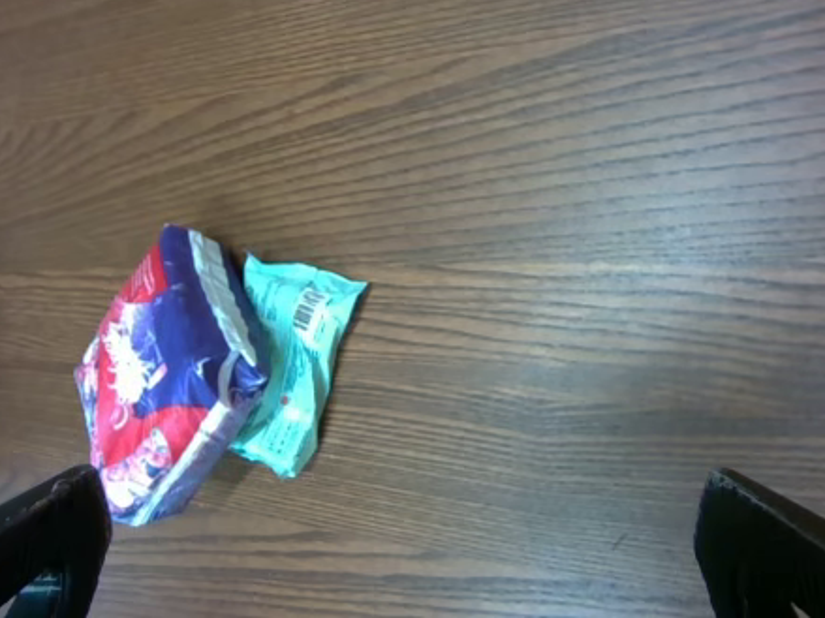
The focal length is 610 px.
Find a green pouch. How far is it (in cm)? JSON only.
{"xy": [301, 297], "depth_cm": 36.4}
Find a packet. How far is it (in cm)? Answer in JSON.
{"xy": [171, 374], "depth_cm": 30.8}
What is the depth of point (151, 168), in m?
0.447
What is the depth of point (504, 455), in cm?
33.3
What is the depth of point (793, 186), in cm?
28.3
